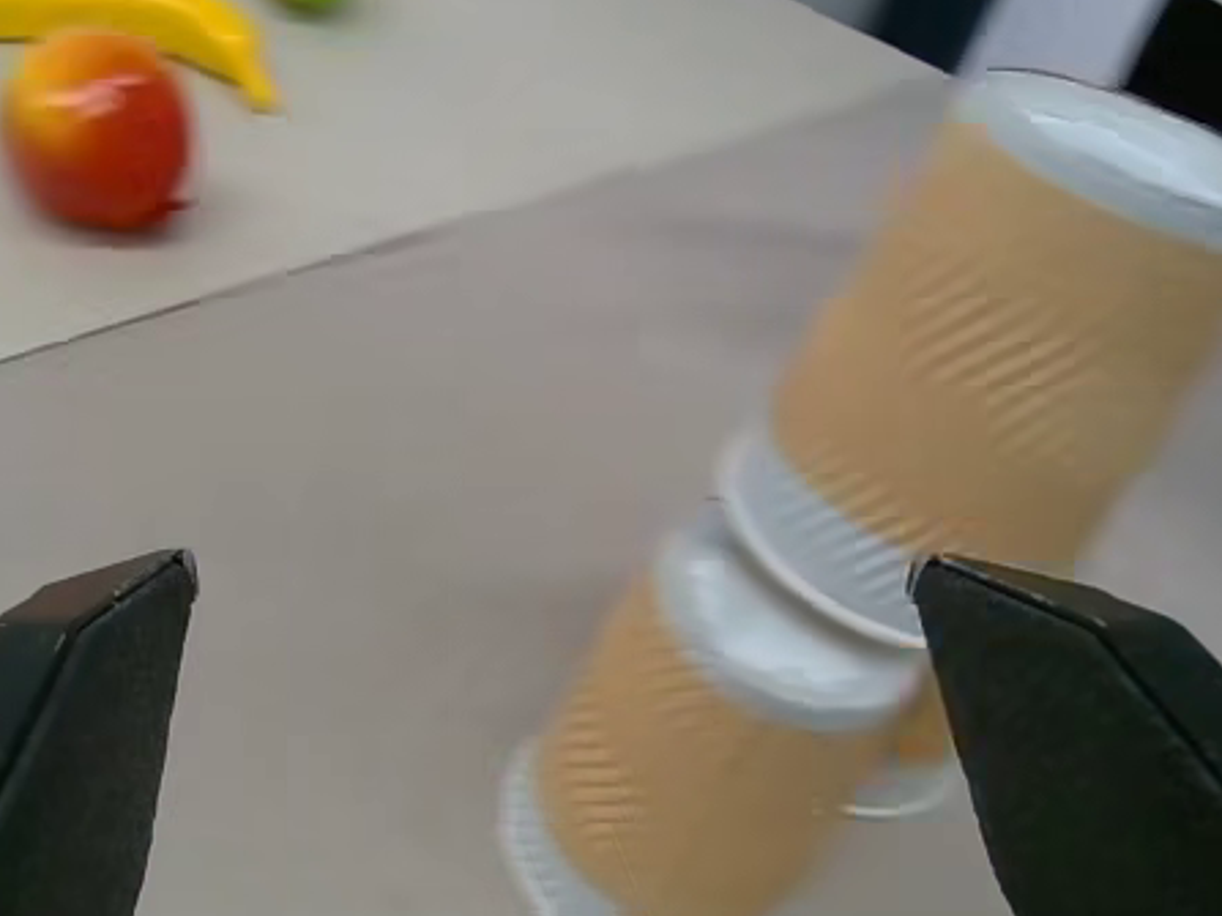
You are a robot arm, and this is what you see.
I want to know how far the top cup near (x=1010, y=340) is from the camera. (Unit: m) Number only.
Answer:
0.161
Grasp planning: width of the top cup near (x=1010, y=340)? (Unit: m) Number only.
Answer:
0.057
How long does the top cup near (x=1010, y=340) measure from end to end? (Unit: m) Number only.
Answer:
0.093
